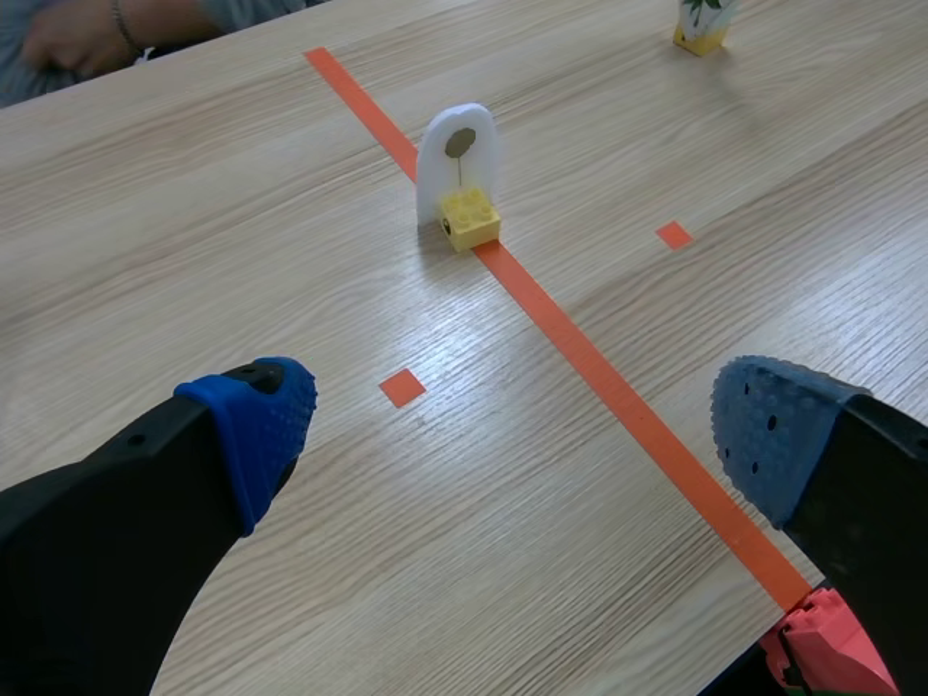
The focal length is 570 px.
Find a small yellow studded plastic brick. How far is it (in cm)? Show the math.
Location: (471, 221)
Opposite edges: (443, 227), (495, 208)
Apparent span = √((495 - 443)² + (227 - 208)²) = 55 px
Actual span ≈ 3.6 cm
Depth = focal length × actual span / apparent span = 570 × 3.6 / 55 = 37.3 cm
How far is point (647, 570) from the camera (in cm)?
29.1
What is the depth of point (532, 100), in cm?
45.7
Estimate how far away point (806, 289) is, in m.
0.374
